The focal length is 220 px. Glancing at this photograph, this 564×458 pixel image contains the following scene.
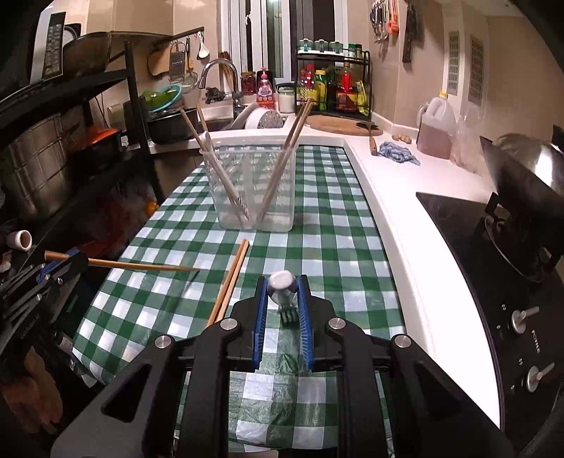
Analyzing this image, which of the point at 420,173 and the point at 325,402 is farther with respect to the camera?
the point at 420,173

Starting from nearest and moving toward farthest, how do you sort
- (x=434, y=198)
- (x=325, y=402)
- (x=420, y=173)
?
(x=325, y=402) < (x=434, y=198) < (x=420, y=173)

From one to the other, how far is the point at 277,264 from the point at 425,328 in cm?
22.7

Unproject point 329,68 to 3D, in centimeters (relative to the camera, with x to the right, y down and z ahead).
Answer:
(26.2, -88.4, 91.9)

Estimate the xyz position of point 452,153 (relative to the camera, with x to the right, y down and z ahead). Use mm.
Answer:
(623, -284, 572)

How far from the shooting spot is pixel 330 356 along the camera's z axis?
0.066 metres

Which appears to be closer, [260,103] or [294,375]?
[294,375]

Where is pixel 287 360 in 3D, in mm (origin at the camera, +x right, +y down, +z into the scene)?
(6, 148, 214)

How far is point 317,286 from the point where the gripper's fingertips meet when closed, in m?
0.177

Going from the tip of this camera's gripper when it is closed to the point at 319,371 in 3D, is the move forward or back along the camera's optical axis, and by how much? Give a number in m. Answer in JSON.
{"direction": "back", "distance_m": 0.063}

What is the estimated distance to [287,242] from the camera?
1.206 feet

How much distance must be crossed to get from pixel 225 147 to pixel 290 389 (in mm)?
789

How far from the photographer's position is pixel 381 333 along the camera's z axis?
9.09 inches

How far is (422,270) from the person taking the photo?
0.776 feet

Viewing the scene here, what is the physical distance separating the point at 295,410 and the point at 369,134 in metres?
0.848

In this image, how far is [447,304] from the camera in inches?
7.55

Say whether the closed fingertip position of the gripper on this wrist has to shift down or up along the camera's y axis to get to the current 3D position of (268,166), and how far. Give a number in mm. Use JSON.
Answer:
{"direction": "up", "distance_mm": 133}

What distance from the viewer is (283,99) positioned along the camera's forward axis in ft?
3.467

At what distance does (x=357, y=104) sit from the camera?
0.946m

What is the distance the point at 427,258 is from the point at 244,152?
0.303 meters

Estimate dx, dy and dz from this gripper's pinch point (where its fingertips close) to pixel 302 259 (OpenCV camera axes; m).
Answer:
(0.031, 0.008, 0.206)

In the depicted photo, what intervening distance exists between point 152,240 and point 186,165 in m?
0.563

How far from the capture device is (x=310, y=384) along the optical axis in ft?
0.625

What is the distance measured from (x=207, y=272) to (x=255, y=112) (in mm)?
785

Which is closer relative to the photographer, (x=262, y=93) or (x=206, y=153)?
(x=206, y=153)

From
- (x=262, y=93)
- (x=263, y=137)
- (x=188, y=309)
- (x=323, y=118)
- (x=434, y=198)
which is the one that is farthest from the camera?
(x=262, y=93)

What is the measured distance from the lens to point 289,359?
21.6 cm
